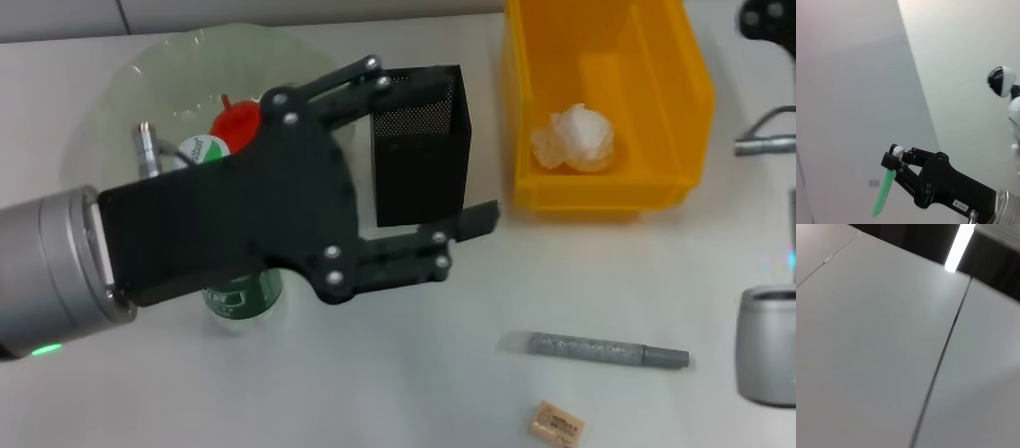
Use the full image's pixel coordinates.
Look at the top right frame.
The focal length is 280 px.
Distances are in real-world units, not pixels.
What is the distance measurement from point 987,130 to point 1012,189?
0.598m

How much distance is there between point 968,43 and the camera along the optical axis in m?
2.716

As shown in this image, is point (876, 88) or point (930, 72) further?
point (930, 72)

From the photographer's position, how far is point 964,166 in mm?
2741

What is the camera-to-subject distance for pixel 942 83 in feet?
9.058

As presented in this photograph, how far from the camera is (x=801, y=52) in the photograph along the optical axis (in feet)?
2.754

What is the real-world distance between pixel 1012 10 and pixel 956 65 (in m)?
0.713

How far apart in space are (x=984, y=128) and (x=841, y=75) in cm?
211.6

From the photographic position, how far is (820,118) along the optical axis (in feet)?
2.713

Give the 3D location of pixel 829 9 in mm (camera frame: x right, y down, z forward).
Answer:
(-229, -299, 838)

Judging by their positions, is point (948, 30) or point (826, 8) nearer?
point (826, 8)

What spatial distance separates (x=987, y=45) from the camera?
2702 mm

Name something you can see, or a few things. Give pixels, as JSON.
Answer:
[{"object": "green stick", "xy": [883, 194]}]

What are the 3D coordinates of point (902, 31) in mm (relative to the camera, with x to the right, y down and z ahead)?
(-14, -227, 808)

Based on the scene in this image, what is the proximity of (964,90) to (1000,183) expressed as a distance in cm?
94.8

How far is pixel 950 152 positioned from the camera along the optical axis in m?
2.762

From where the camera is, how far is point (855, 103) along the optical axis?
0.818 m
